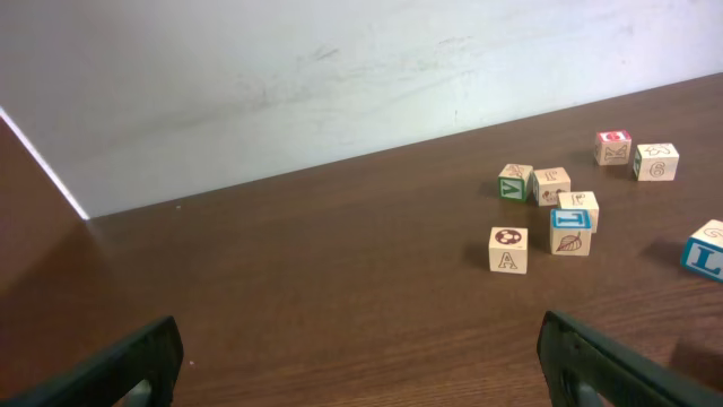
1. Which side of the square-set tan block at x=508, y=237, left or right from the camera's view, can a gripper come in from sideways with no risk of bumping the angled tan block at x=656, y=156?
Left
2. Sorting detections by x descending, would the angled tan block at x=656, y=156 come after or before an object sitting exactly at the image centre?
Before
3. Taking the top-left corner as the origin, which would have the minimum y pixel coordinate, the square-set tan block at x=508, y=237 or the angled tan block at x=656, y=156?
The angled tan block
